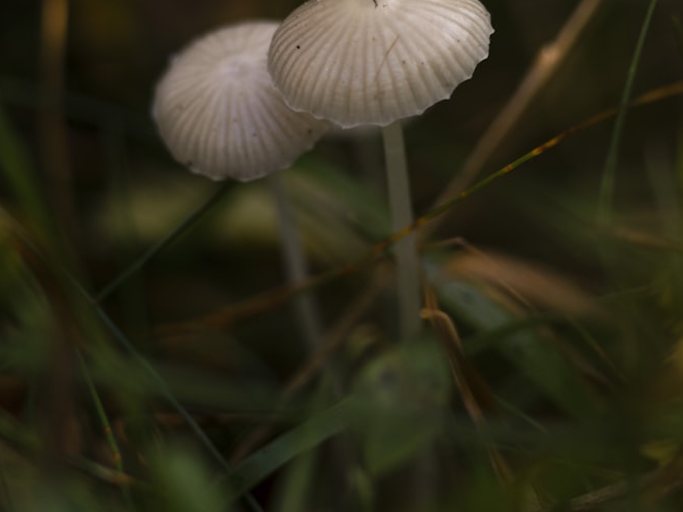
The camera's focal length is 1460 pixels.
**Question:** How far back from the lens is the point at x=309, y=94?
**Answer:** Relative to the camera, the point at x=309, y=94 sits at a depth of 12.3 cm.

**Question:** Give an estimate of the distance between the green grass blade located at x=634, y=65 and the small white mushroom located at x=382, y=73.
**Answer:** A string stretched from the green grass blade located at x=634, y=65 to the small white mushroom located at x=382, y=73 would measure 2.3 cm.

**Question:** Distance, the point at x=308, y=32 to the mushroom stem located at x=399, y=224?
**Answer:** In the real scene, the point at x=308, y=32 and the mushroom stem located at x=399, y=224 are separated by 2.4 cm, point to point.

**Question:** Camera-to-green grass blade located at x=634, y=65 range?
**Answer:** From the viewpoint of this photo, the green grass blade located at x=634, y=65 is 12.8 cm away.

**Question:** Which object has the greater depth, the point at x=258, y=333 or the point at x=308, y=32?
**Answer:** Comparing how far the point at x=258, y=333 and the point at x=308, y=32 are from the camera, the farther is the point at x=258, y=333.

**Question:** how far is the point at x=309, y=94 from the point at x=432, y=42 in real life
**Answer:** The real-world distance between the point at x=432, y=42 and the point at x=309, y=94 is approximately 1.1 cm.

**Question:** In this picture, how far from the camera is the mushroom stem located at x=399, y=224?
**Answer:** The z-distance from the camera to the mushroom stem located at x=399, y=224 is 13.9 cm.

